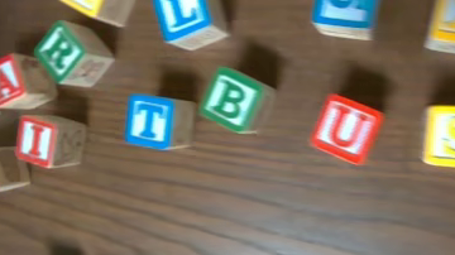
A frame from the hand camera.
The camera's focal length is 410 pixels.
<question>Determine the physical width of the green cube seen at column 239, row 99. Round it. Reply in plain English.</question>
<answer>About 0.04 meters, judging by the image.</answer>
